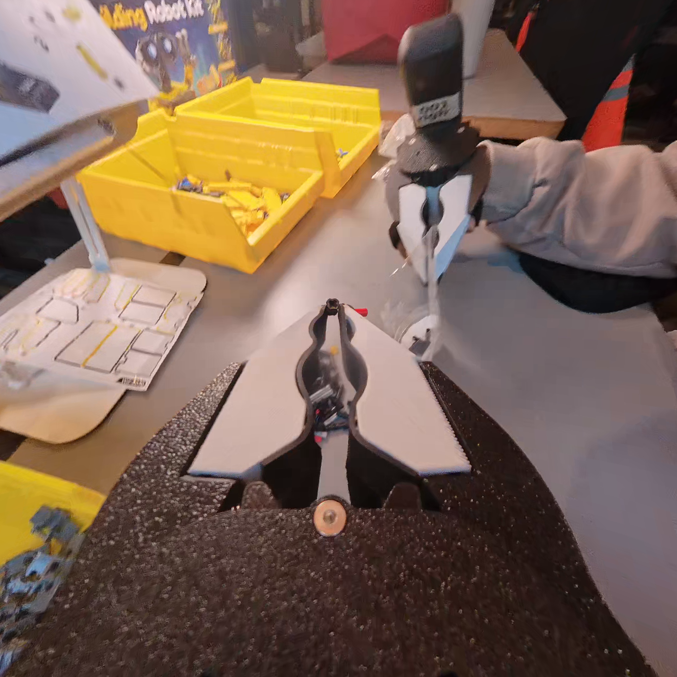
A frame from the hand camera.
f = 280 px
Query: what is distance of the surface at [661, 100] to the camera
Use centimeters.
Result: 233.6 centimetres
Query: From the camera's point of view, is the surface at [606, 9] or the surface at [19, 516] farther away?
Result: the surface at [606, 9]
Query: Tell me the distance from the camera to the surface at [1, 598]. Use centimeters.
Result: 17.3 centimetres
Query: The surface at [646, 510] is how far from the camera? Use centimeters.
Result: 20.8 centimetres
